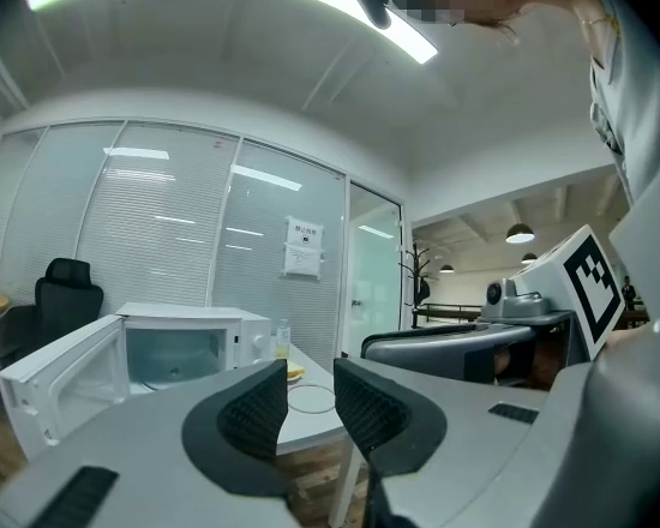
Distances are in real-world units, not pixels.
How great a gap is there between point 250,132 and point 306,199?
2.629 ft

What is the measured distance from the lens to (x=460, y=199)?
1.821m

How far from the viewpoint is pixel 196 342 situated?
54.3 cm

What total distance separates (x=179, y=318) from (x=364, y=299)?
162.6 centimetres

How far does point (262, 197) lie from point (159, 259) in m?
0.883

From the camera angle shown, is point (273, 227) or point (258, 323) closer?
point (258, 323)

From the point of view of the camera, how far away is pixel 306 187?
5.109ft

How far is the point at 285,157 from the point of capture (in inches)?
58.11

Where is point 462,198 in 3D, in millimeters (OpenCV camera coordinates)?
(1511, -746, 1793)

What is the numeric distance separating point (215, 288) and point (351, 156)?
1901 mm

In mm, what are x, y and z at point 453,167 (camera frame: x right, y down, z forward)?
(1530, -1191, 1903)

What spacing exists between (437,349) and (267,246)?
4.433 feet

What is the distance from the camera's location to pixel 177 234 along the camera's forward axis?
0.975m

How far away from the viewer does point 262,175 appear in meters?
1.349

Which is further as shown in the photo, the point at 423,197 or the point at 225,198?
the point at 423,197

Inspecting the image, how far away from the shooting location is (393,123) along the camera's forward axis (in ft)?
7.087

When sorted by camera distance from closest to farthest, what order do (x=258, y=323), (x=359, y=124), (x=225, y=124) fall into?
(x=258, y=323) → (x=225, y=124) → (x=359, y=124)

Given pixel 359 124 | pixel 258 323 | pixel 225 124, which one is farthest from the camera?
pixel 359 124

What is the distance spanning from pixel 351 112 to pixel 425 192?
1.413 meters

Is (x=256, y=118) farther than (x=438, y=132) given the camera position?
No

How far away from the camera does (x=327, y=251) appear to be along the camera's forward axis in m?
1.591

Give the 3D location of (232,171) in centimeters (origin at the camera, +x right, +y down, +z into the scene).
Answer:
(-74.8, -74.0, 121.5)

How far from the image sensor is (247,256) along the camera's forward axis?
4.029ft
